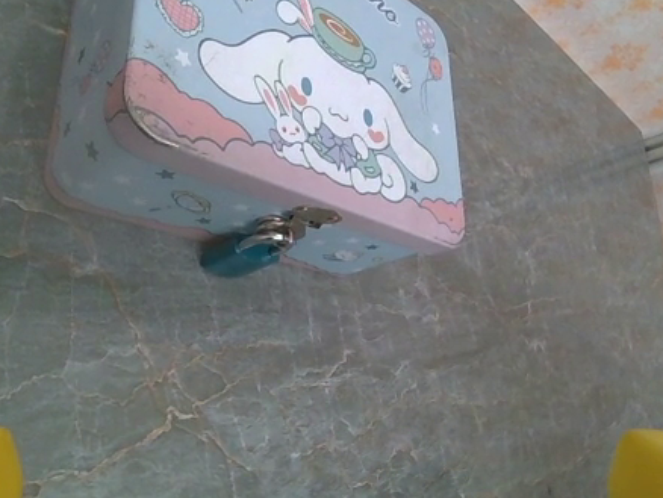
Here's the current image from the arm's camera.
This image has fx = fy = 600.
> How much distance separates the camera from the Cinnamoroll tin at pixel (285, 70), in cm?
~22.3 centimeters
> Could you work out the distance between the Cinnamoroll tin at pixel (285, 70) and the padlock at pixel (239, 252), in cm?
~7.7 centimeters
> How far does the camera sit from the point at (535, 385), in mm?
~443 millimeters
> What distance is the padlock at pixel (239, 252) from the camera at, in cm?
~25.0 centimeters
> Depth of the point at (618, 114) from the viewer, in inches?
~30.4 inches
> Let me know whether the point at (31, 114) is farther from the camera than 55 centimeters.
No
